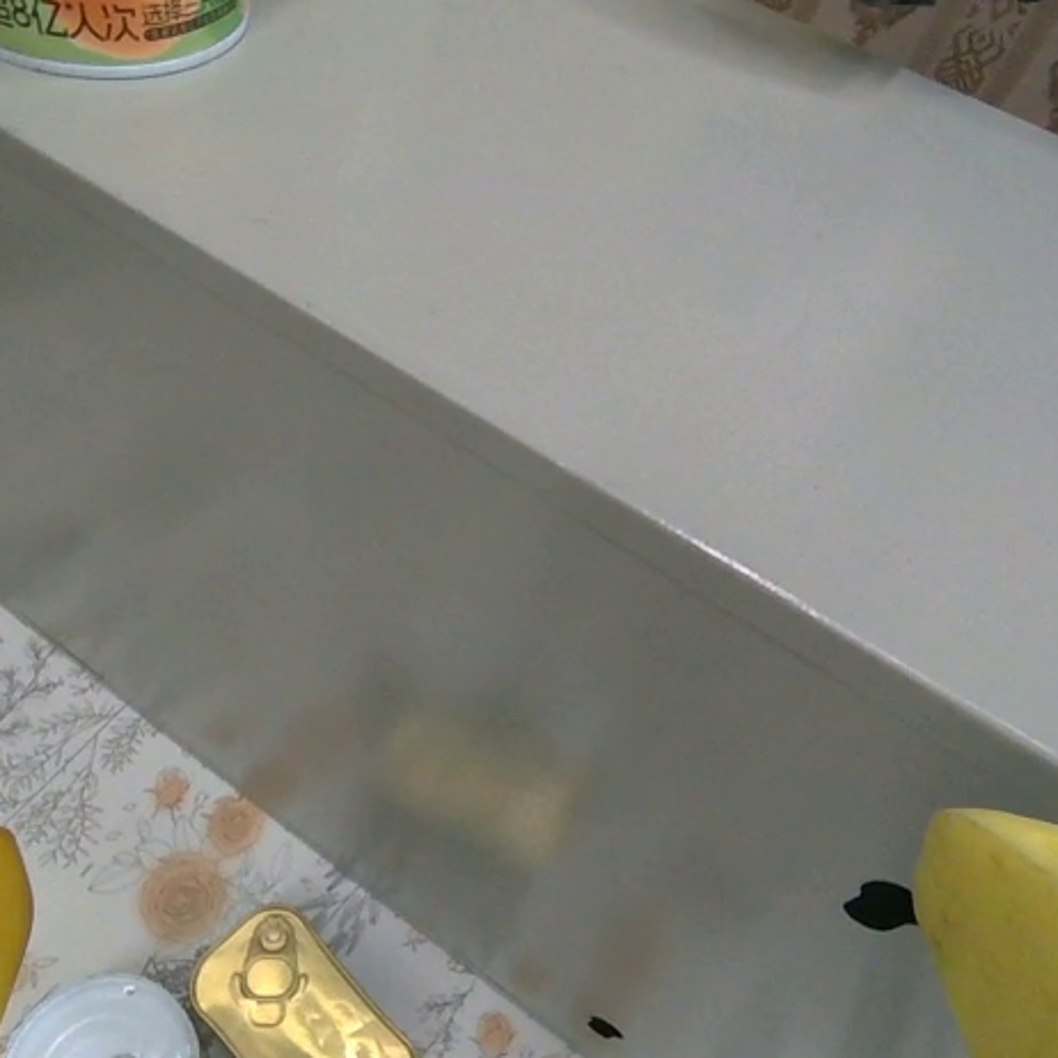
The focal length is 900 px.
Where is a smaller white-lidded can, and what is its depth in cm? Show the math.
Position in the image: (108, 1029)
Edge pixels: (14, 1029), (193, 1029)
Size in pixels = 193 − 14 = 179 px
Actual size ≈ 6.7 cm
Depth = focal length × actual size ÷ size in pixels = 900 × 6.7 ÷ 179 = 33.7 cm
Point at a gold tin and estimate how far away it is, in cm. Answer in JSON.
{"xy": [271, 988], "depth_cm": 37.1}
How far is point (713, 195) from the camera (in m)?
0.22
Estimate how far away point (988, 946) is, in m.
0.08
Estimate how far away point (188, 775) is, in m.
0.47
